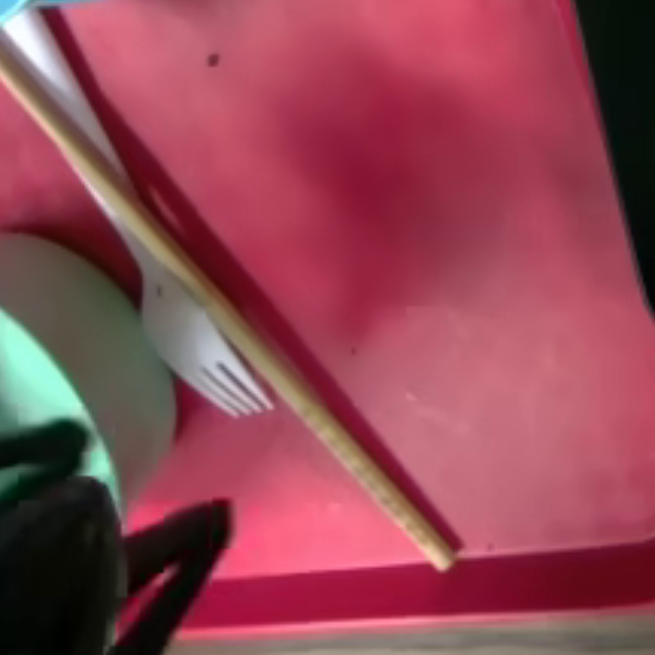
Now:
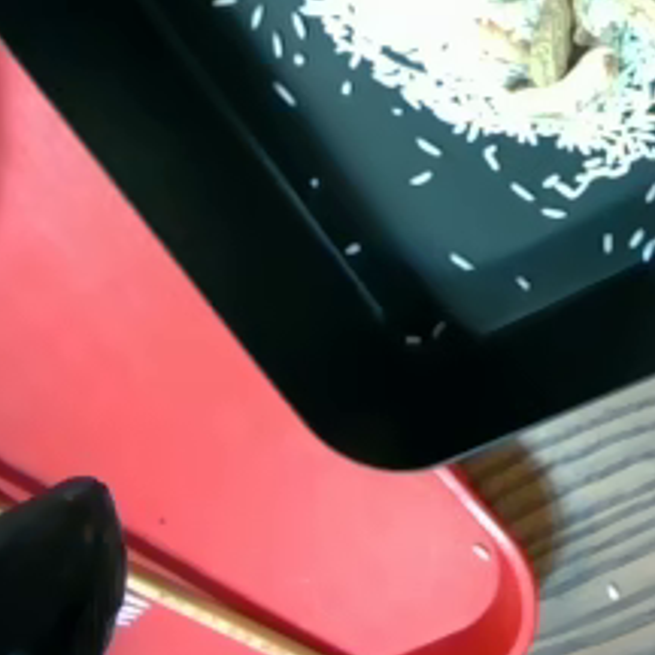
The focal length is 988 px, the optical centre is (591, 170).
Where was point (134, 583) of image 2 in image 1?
[286, 396]
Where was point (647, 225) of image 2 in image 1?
out of view
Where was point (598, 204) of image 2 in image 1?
out of view
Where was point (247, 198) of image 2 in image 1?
[640, 28]
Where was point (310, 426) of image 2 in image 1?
[648, 296]
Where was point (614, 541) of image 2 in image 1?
out of view
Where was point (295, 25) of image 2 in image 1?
out of view
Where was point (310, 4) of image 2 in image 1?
out of view
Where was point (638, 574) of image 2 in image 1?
out of view
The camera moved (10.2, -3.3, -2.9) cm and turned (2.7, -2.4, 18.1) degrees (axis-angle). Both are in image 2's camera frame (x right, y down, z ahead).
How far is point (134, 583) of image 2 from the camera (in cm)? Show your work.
In image 1: (286, 396)
Lens distortion: small
With the camera's turn undone = (286, 396) rotated by (-2.7, 2.4, -18.1) degrees = (419, 520)
Shift in x = 419 - 134 = 285 px
Pixels from centre = 419 - 591 = -172 px
Depth = (focal length · move right - pixels from centre · move ahead) / shift = (988 · 10.2 - (-172) · (-2.9)) / 285 = (10077.6 - 498.8) / 285 = 9578.8 / 285 = 33.6 cm
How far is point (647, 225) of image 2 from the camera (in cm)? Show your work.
In image 1: out of view, so can't triangulate
Depth by eye ≈ 25.4 cm
